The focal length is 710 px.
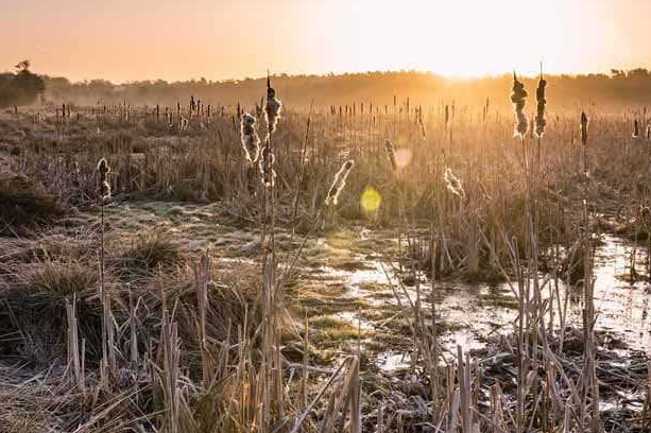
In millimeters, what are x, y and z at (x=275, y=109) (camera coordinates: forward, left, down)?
(3080, 213, -447)

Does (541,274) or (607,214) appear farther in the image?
(607,214)

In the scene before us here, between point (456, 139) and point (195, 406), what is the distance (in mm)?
12508

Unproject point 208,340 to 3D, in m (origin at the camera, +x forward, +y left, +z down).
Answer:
(3.85, 0.64, 0.68)

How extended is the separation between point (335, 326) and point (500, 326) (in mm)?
1089

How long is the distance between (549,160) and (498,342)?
25.2 feet

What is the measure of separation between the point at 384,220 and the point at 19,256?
4.18 m

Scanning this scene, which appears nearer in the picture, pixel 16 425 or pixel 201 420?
pixel 16 425

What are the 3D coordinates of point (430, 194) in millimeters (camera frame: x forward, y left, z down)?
(9070, -1322, -259)

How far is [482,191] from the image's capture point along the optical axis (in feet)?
24.6

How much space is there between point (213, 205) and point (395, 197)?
2.32 metres

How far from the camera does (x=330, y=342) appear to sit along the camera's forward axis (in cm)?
442

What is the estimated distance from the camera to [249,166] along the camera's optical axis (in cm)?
967

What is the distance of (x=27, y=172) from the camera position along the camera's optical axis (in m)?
10.3

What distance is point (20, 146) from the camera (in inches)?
548

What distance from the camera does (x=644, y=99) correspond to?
4458 cm

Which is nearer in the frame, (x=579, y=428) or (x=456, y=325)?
(x=579, y=428)

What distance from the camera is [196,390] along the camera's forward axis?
3.24 m

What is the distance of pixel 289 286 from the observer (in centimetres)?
558

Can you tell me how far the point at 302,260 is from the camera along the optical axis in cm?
651

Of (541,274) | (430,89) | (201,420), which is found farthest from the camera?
(430,89)

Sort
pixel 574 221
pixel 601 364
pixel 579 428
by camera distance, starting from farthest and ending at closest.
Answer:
1. pixel 574 221
2. pixel 601 364
3. pixel 579 428

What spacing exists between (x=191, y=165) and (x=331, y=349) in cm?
671
